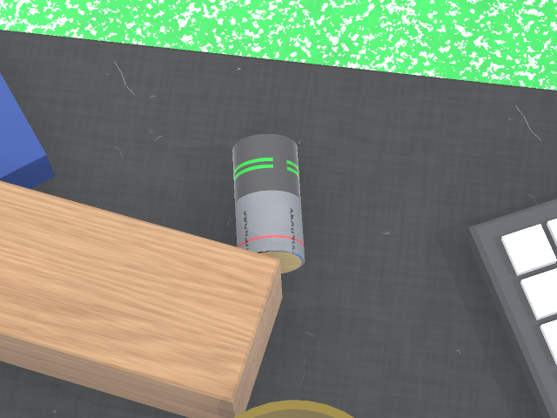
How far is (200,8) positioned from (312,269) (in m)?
0.859

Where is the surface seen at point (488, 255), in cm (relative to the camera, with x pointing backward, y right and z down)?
(-51.9, 8.1, 1.8)

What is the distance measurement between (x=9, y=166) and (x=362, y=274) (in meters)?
0.146

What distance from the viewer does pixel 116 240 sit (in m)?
0.493

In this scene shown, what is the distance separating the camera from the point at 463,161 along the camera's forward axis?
0.551 m

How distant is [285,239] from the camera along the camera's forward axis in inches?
20.17

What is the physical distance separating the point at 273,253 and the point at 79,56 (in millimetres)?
133

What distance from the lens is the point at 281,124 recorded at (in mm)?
559

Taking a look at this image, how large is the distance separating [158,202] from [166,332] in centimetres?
8.3

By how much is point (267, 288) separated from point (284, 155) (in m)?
0.066

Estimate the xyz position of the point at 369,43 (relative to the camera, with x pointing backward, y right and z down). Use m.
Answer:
(-1.336, 0.090, -0.165)

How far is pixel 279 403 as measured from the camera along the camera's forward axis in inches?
16.94

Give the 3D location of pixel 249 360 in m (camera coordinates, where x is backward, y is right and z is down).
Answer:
(-0.482, -0.010, 0.054)

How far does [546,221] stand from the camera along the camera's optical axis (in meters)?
0.524

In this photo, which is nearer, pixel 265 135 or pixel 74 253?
pixel 74 253

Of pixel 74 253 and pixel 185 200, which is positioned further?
pixel 185 200

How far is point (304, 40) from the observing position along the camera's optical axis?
52.70 inches

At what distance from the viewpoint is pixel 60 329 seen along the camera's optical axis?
0.480 meters

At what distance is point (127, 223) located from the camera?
1.627 feet
